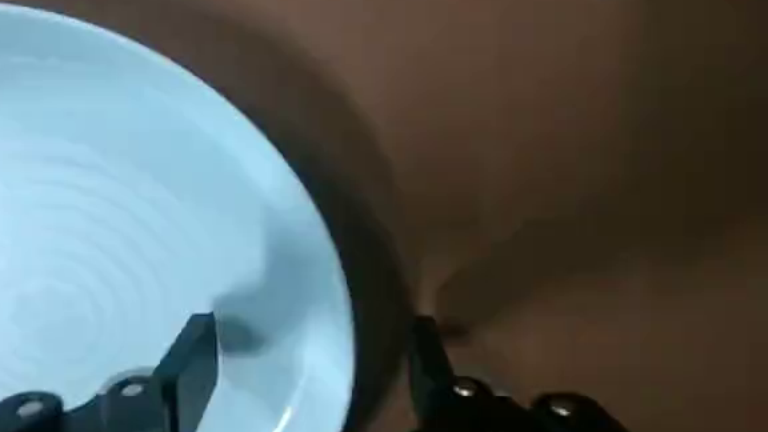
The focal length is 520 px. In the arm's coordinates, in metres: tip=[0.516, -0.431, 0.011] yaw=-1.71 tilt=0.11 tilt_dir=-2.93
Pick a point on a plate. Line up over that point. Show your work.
Plate: at (75, 231)
Spot straight below the gripper: (314, 333)
Error right in the image ≈ -0.068 m
Error up in the image ≈ 0.035 m
Image right, in the arm's axes = (cos(yaw), sin(yaw)) = (cos(-1.71), sin(-1.71)) = (-0.139, -0.990)
Image up, in the arm's axes = (-sin(yaw), cos(yaw)) = (0.990, -0.139)
Move = error right × image right + error up × image up = -0.068 × (-0.139, -0.990) + 0.035 × (0.990, -0.139) = (0.044, 0.062) m
Target = tip + move = (0.516, -0.431) + (0.044, 0.062) = (0.560, -0.369) m
Length of the move = √(0.044² + 0.062²) = 0.076 m
Lined up already (within 0.02 m)? 0.076 ≥ 0.02, so no
